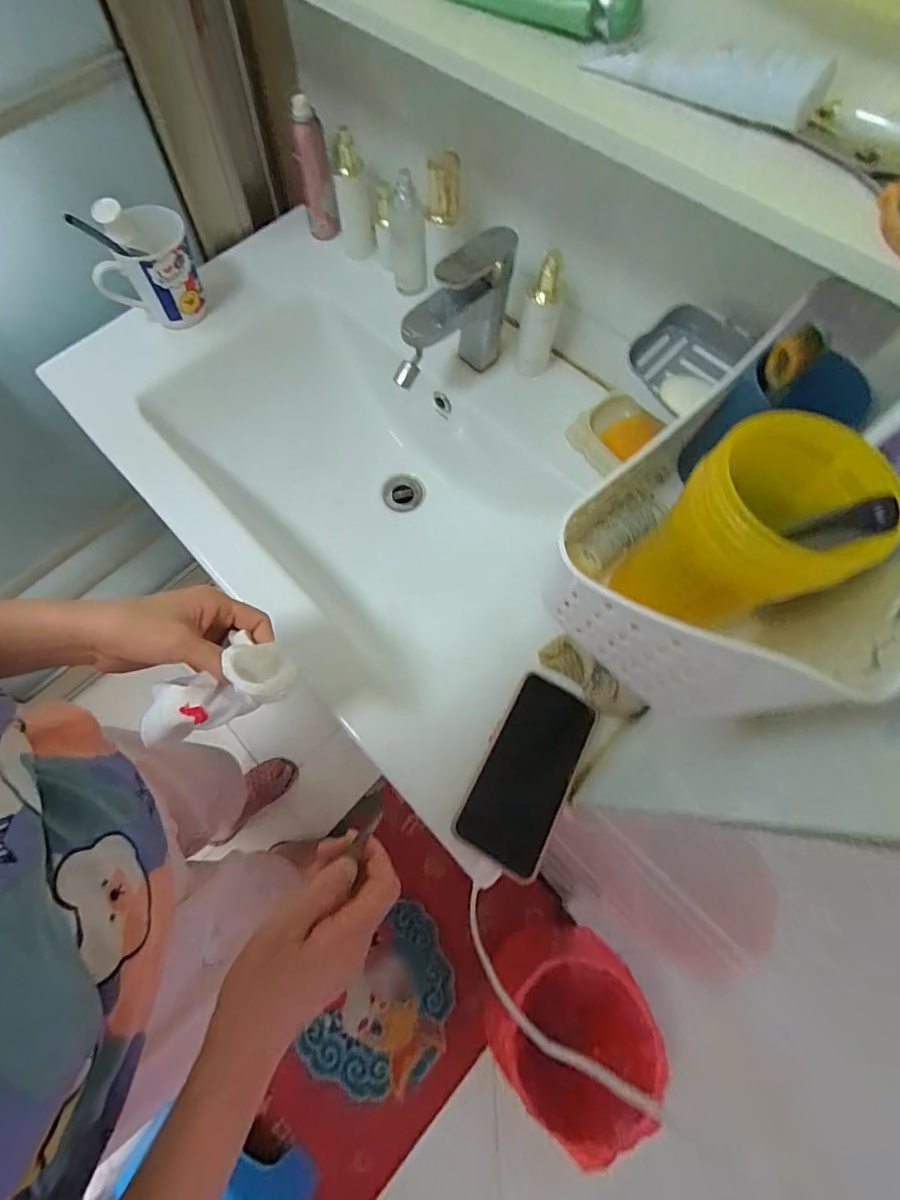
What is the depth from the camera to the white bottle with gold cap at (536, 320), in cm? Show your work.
Edges: (556, 250), (528, 376)
Physical span across the view ≈ 14.8 cm
Apparent span = sqrt((556 - 528)^2 + (376 - 250)^2) = 129 px
Focal length ≈ 520 px
Depth = focal length * physical span / apparent span = 520 * 14.8 / 129 = 59.7 cm
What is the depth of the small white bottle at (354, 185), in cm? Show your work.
Edges: (345, 127), (360, 260)
Physical span across the view ≈ 18.1 cm
Apparent span = sqrt((360 - 345)^2 + (260 - 127)^2) = 134 px
Depth = focal length * physical span / apparent span = 520 * 18.1 / 134 = 70.2 cm
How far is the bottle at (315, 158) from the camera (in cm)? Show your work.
Edges: (300, 93), (327, 241)
Physical span across the view ≈ 20.4 cm
Apparent span = sqrt((327 - 300)^2 + (241 - 93)^2) = 150 px
Depth = focal length * physical span / apparent span = 520 * 20.4 / 150 = 70.7 cm
